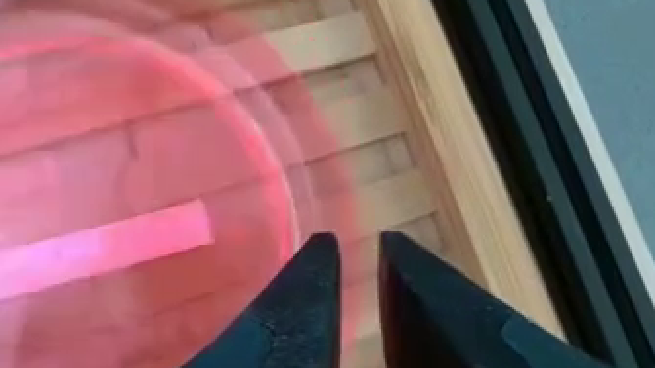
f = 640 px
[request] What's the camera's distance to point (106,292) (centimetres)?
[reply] 17.1 centimetres or so.
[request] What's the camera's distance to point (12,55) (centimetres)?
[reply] 17.4 centimetres or so.
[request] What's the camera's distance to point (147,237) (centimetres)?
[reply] 17.6 centimetres or so.
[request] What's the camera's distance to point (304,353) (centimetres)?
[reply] 6.6 centimetres or so.
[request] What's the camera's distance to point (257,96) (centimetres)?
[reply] 18.9 centimetres or so.
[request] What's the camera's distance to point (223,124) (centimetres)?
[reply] 18.5 centimetres or so.
